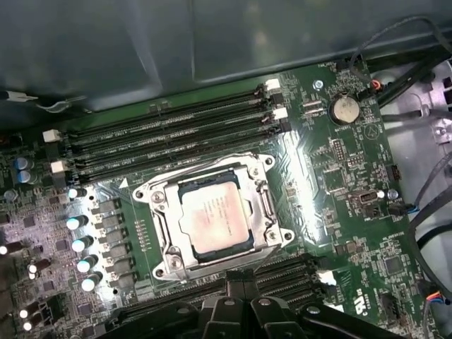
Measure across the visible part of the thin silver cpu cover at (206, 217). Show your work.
Physical span ≈ 8.3 cm
Edges: (156, 231), (271, 201)
Span in pixels = √((271 - 156)² + (231 - 201)²) = 119 px
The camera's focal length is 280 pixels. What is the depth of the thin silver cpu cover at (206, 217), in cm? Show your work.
Depth = focal length · physical span / span in pixels = 280 · 8.3 / 119 = 19.5 cm
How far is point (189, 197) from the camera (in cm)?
19.0
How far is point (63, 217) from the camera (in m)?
0.189
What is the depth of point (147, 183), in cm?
19.4
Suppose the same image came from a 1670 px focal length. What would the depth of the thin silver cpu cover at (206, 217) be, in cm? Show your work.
Depth = focal length · physical span / span in pixels = 1670 · 8.3 / 119 = 116.5 cm
